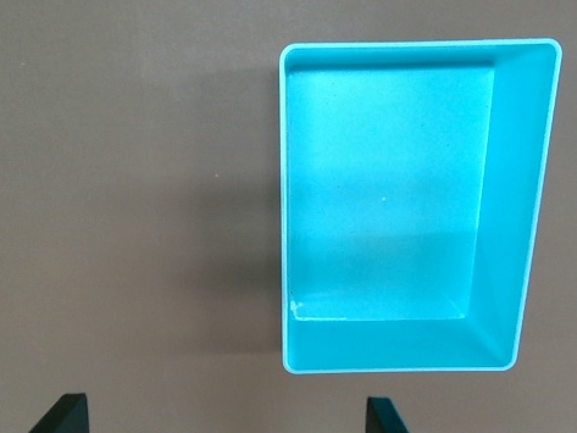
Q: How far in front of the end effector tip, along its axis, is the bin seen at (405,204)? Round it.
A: about 38cm
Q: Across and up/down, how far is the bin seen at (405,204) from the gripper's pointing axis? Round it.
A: 18cm to the right, 5cm up
